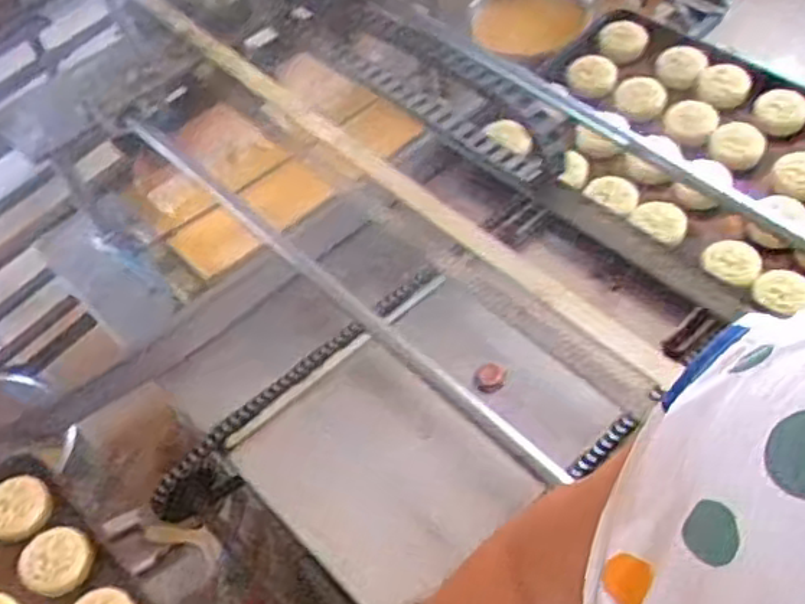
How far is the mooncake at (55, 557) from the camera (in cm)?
94.5
